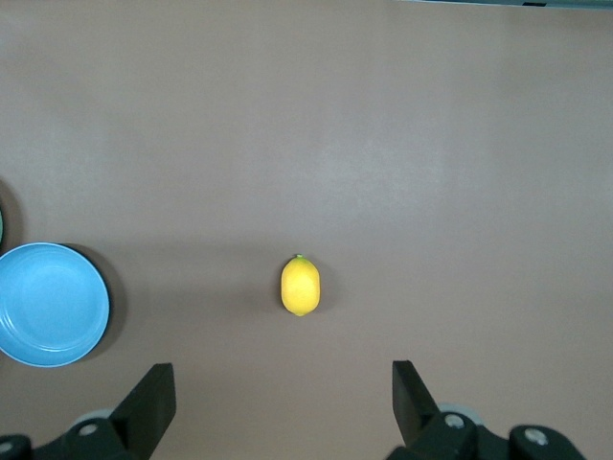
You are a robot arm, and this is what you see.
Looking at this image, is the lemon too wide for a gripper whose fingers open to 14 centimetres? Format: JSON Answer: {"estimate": false}
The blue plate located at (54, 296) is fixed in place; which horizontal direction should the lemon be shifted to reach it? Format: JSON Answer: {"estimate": "left"}
